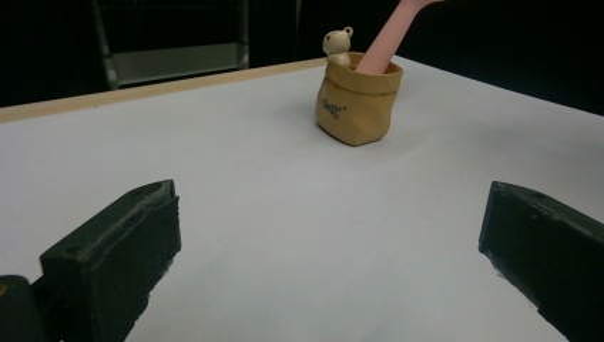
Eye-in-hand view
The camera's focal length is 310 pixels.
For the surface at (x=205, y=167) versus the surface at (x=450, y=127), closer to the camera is the surface at (x=205, y=167).
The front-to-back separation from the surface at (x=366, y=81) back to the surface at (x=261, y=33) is 161.2 cm.
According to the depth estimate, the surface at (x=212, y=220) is 21.5 cm from the camera.
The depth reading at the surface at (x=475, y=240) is 22.7 cm.
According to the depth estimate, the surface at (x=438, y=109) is 44.4 cm from the camera.
